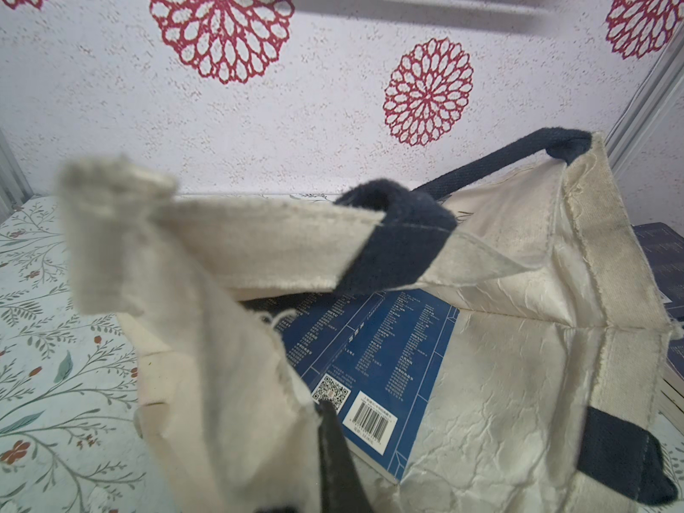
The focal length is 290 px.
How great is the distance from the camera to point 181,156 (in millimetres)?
501

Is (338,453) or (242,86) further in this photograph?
(242,86)

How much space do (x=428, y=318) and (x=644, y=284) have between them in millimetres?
148

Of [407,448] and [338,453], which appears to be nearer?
[338,453]

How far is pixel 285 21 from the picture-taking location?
42.5 centimetres

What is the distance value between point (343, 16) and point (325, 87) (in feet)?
0.313

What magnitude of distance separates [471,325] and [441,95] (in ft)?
1.412

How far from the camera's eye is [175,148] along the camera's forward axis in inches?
19.36

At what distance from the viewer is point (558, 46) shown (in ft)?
1.752

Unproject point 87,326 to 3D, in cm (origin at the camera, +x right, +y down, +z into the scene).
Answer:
(-27.0, 7.0, 28.4)

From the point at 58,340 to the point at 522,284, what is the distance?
0.443 m

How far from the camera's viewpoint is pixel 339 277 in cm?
8.2

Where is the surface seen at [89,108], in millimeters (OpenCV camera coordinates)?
(-404, -223, 427)

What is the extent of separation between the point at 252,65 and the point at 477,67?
1.286 ft

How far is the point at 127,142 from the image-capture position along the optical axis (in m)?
0.467

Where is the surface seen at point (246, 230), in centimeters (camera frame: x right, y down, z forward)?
(-2.1, -0.5, 6.0)

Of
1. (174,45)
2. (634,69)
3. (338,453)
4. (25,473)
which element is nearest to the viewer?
(338,453)

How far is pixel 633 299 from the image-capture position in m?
0.221

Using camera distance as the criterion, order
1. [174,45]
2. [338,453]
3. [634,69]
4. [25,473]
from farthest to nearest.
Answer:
[634,69] → [174,45] → [25,473] → [338,453]

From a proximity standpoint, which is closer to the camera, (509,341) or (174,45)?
(509,341)

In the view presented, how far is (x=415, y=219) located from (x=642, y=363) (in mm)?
245

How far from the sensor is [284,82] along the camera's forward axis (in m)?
0.472

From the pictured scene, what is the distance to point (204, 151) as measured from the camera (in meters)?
0.506
